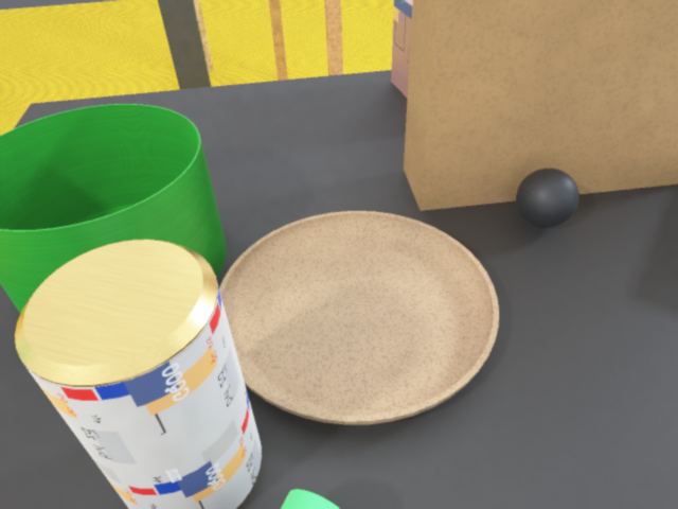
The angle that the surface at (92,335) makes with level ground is 0°.
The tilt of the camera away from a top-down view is 48°.
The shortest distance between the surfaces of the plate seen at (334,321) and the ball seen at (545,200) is 5.9 cm.
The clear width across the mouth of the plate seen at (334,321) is 16.6 cm.
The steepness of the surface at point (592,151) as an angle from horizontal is 90°.
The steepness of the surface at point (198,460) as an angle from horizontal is 90°.
